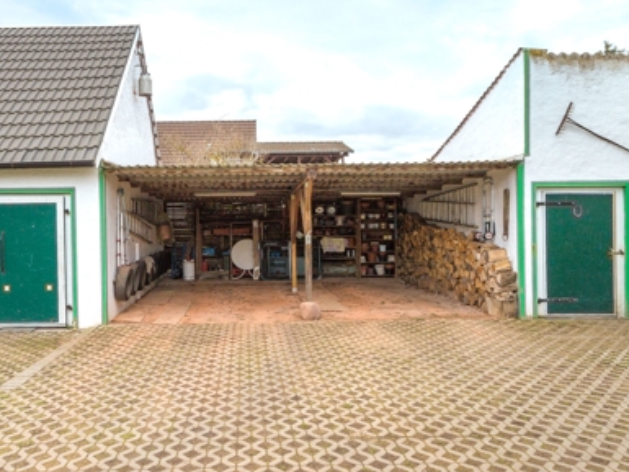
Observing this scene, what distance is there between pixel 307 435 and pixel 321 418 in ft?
1.15

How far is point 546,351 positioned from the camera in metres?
6.85

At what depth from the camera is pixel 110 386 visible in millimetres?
5091

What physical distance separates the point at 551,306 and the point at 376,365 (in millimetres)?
4211

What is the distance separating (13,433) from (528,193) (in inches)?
311

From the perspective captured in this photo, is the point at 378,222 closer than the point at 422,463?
No

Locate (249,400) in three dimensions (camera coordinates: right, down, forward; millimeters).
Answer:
(-646, 1555, 4786)

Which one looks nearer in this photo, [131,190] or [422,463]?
[422,463]

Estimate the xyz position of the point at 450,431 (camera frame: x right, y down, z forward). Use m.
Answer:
(1.05, 1.55, 4.25)

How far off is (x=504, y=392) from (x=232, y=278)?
958cm

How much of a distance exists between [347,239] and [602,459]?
35.2 feet

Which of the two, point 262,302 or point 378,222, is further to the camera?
point 378,222

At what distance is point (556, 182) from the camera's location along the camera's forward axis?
28.1 feet

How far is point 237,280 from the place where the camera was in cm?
1365

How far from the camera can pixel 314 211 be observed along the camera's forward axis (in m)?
14.4

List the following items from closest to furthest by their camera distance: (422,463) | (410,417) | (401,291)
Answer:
(422,463)
(410,417)
(401,291)

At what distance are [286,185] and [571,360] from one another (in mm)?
6237

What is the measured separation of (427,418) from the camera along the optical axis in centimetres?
451

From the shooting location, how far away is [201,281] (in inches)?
526

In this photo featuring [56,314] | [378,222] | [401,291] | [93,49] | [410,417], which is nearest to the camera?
[410,417]

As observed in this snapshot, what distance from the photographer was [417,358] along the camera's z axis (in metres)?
6.39

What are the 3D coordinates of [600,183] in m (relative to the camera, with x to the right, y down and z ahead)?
(4.62, -0.90, 8.61)

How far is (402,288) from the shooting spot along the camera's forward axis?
1258cm
